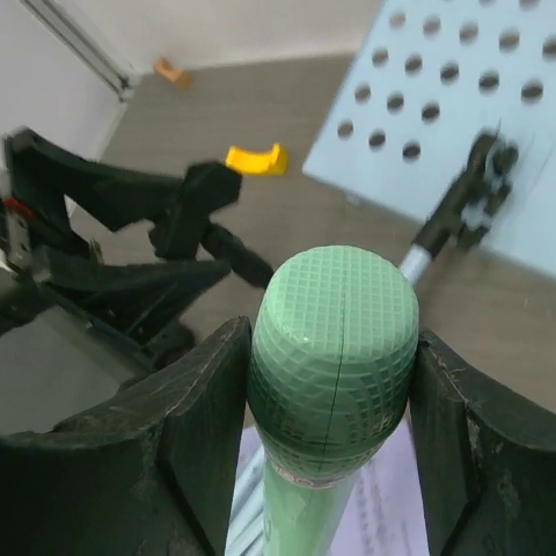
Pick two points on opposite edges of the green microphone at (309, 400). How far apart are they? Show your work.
Real size: about 4.0 cm
Edge pixels: (248, 395), (403, 410)
Apparent size = sqrt((403 - 248)^2 + (410 - 395)^2) = 156 px
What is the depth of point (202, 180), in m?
0.330
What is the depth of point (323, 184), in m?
0.598
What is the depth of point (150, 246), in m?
0.664
